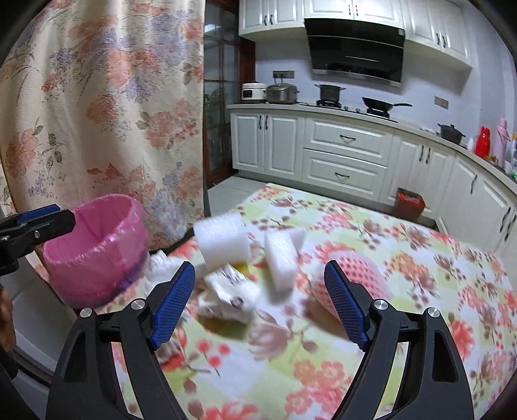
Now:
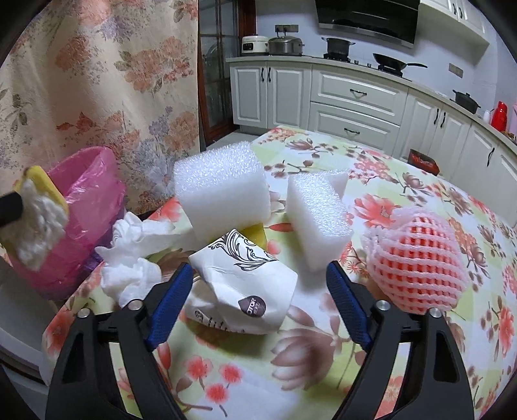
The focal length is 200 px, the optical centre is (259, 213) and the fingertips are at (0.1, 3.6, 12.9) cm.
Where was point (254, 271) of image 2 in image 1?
[239, 286]
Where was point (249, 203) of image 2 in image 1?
[237, 250]
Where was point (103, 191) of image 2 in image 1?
[137, 234]
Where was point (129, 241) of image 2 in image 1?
[164, 269]
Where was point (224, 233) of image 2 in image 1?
[223, 265]
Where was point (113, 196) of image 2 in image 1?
[142, 237]
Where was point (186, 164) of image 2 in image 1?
[201, 226]
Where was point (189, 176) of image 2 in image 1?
[203, 234]
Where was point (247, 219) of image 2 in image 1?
[236, 259]
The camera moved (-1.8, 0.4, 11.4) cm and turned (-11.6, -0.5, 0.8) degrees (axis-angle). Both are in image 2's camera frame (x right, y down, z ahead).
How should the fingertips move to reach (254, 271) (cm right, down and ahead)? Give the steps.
Same point in image 1: (239, 286)
Lens distortion: too large to triangulate
Depth by eye ≈ 10.8 cm
Right of the camera = (x − centre x) × depth / focal length = (254 − 259) × 10.8 / 200 = -0.3 cm
Down from the camera = (y − centre y) × depth / focal length = (271 − 213) × 10.8 / 200 = 3.1 cm
Offset = (right, down, depth) − fingertips = (-0.3, 3.1, 10.8) − (0.1, 3.6, 12.9) = (-0.4, -0.5, -2.1) cm
If I closed now, would that point be between the fingertips? yes
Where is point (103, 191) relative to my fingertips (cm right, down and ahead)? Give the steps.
Same point in image 1: (137, 234)
Lens distortion: too large to triangulate
Depth by eye ≈ 18.7 cm
Right of the camera ≈ -19.1 cm
Down from the camera ≈ -2.7 cm
Offset = (right, down, depth) − fingertips = (-19.1, -2.7, 18.7) − (0.1, 3.6, 12.9) = (-19.2, -6.3, 5.8) cm
If I closed now, would that point be between the fingertips? no
